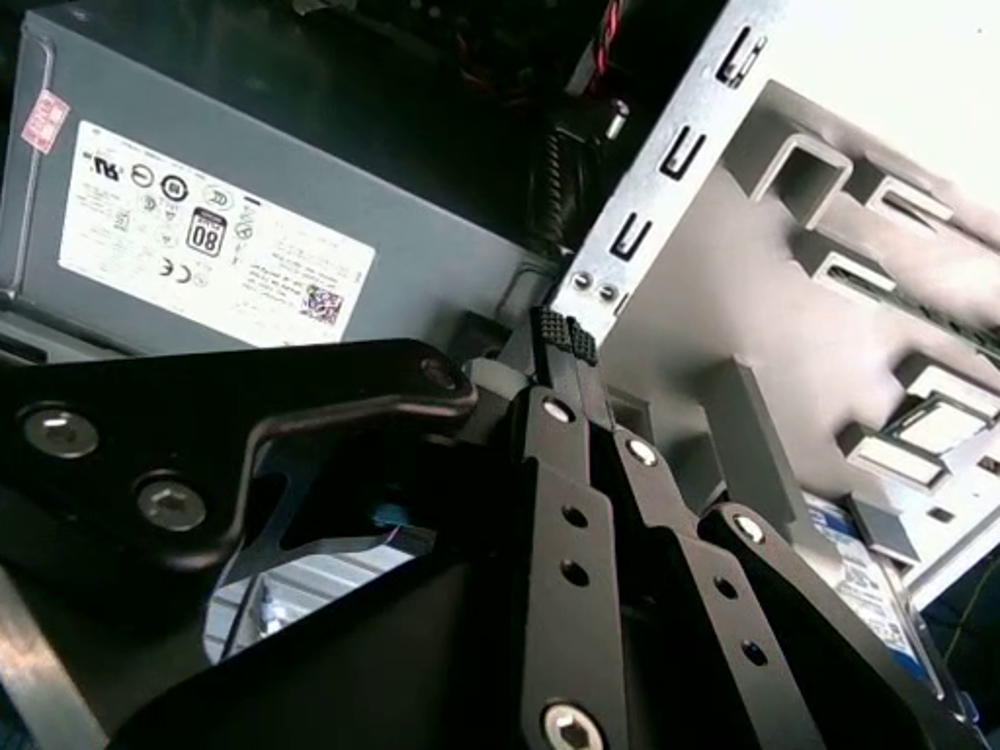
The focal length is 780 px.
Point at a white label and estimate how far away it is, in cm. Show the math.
Pixel: (168, 235)
Endpoints: (69, 192), (352, 309)
Size in the image = sqrt((352 - 69)**2 + (309 - 192)**2) = 306 px
Physical size ~ 7.7 cm
Depth = focal length * physical size / size in the image = 780 * 7.7 / 306 = 19.6 cm
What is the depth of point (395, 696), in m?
0.070
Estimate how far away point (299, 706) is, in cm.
6.4
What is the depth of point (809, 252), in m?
0.343
